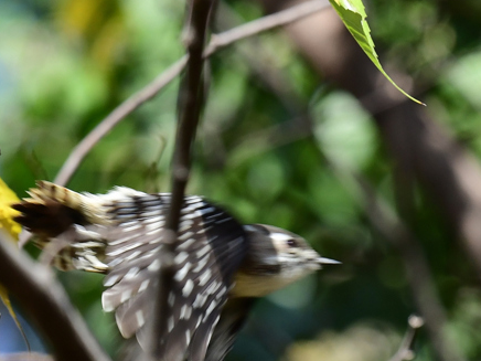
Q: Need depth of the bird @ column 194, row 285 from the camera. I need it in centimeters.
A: 44.4cm
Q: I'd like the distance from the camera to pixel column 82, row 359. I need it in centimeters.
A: 25.2cm
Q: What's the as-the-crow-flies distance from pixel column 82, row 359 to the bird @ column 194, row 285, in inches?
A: 7.6in
